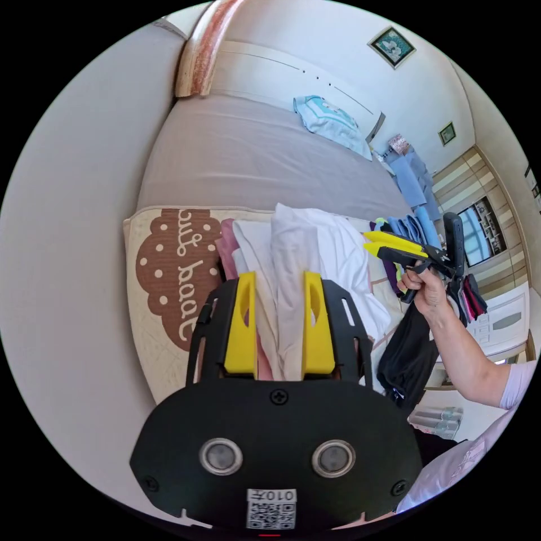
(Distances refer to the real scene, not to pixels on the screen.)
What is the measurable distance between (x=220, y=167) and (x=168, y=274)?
33.6cm

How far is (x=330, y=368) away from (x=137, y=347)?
0.298 m

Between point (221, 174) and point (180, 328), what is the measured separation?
0.389m

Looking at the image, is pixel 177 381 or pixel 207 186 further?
pixel 207 186

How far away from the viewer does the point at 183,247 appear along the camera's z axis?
276 mm

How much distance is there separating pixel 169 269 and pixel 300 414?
0.296 m

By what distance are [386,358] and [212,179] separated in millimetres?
714

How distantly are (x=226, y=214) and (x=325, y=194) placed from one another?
1.254ft

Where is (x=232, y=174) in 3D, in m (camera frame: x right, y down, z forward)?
(-0.109, -0.281, 0.384)

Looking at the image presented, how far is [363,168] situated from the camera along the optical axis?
85.5cm

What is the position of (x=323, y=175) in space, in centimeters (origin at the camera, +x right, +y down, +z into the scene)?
(21.7, -41.6, 56.2)

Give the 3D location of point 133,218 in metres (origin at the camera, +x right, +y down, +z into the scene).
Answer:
(-0.297, -0.123, 0.249)

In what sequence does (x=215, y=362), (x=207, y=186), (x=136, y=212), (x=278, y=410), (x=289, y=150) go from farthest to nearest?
(x=289, y=150)
(x=207, y=186)
(x=136, y=212)
(x=215, y=362)
(x=278, y=410)

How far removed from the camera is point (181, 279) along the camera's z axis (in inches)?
10.16

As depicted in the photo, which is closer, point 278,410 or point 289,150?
point 278,410

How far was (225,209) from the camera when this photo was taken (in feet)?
1.112

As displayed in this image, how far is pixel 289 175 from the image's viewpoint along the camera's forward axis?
0.474m

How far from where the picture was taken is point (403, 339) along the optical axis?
0.412 meters

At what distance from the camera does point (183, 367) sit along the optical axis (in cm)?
21.2

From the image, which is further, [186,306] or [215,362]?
[186,306]

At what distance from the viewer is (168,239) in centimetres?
26.8

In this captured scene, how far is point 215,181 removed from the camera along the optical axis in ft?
1.168

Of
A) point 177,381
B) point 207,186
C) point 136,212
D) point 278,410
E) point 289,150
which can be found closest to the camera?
point 278,410
